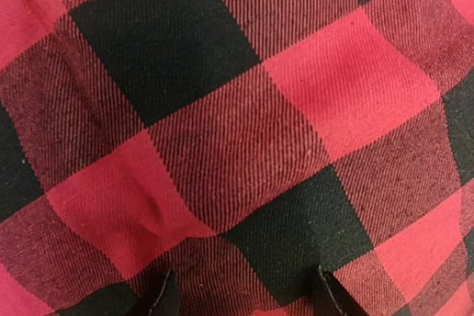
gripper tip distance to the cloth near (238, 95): 6.2 centimeters.
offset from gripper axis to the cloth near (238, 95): 0.2 centimeters to the left, then 5.9 centimeters up.
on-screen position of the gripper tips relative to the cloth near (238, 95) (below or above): Below.
